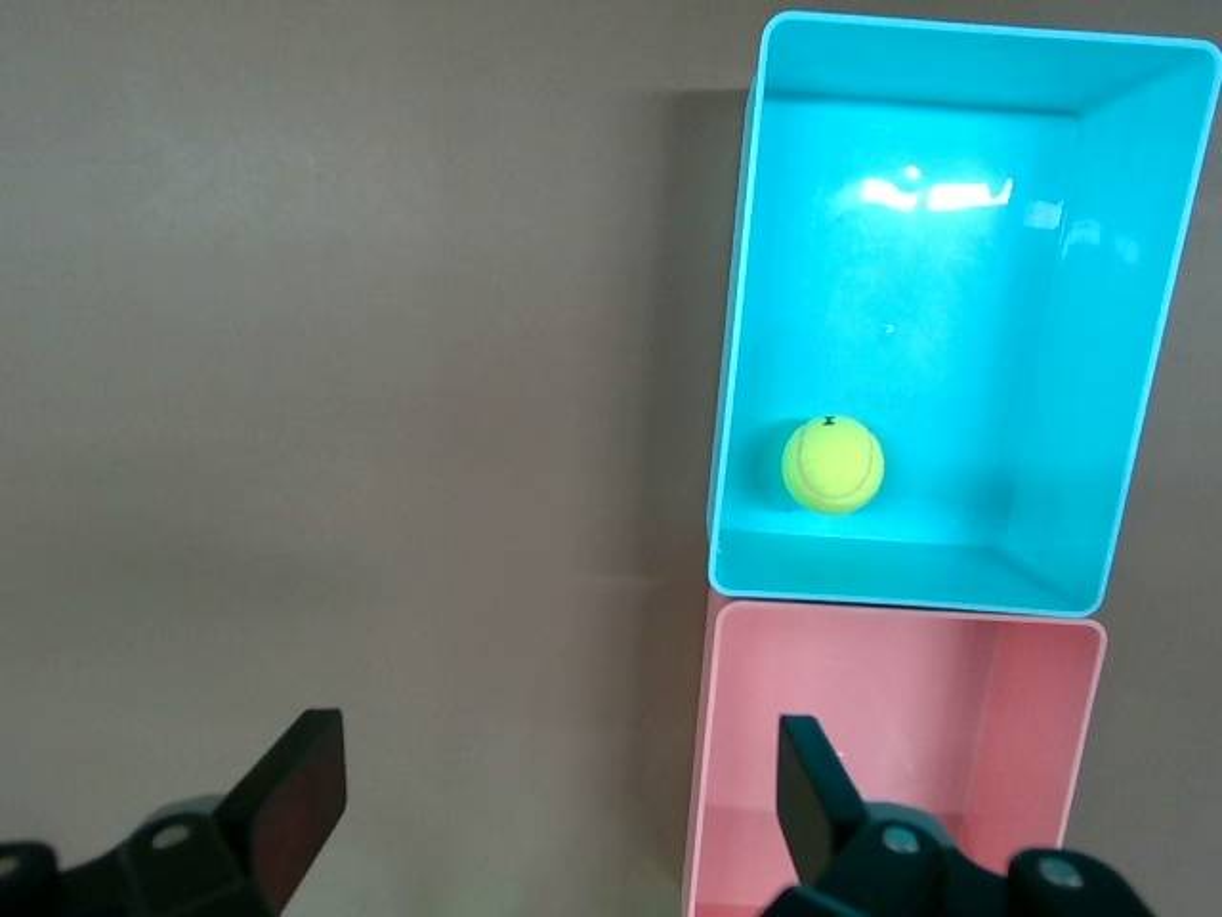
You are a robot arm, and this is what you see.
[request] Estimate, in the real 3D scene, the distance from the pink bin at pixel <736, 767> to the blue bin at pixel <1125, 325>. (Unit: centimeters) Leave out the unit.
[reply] 40.8
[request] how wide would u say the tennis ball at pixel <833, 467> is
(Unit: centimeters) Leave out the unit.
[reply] 6.5
